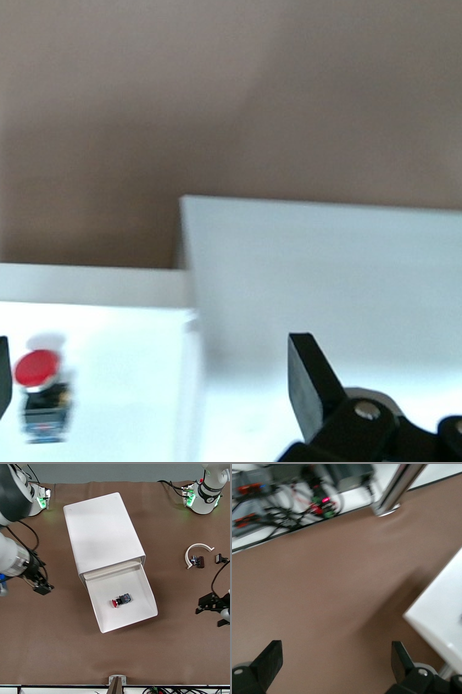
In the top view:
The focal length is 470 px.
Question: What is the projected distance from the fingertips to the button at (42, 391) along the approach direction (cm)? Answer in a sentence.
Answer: It's 22 centimeters.

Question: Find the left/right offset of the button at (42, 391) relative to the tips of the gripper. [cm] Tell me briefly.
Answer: Roughly 10 centimeters left for the button at (42, 391).

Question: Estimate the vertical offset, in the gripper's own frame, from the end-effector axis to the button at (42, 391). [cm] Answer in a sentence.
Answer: Offset is 16 centimeters down.

